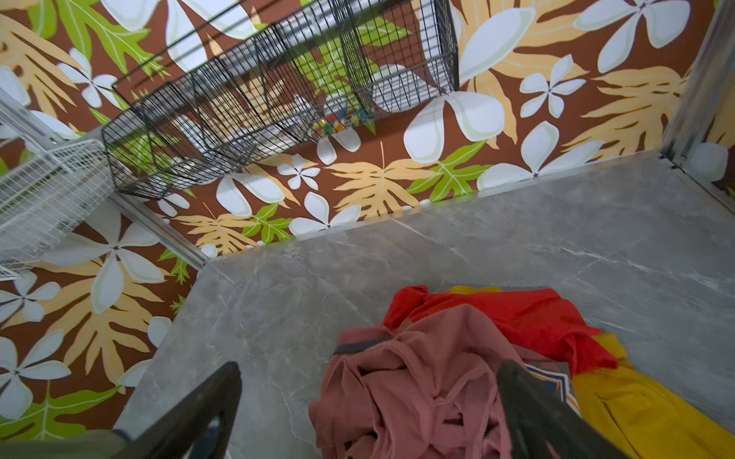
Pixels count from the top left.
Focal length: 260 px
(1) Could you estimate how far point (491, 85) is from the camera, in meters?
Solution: The camera sees point (491, 85) at a depth of 0.44 m.
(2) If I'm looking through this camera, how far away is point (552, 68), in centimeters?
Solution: The estimated depth of point (552, 68) from the camera is 42 cm.
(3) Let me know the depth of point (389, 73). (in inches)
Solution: The distance between the lens and point (389, 73) is 17 in.
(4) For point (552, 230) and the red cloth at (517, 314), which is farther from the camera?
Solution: Out of point (552, 230) and the red cloth at (517, 314), the one further from the camera is point (552, 230).
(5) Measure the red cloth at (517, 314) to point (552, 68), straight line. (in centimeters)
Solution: The vector from the red cloth at (517, 314) to point (552, 68) has a length of 37 cm.
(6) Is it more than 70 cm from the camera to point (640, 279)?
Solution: No
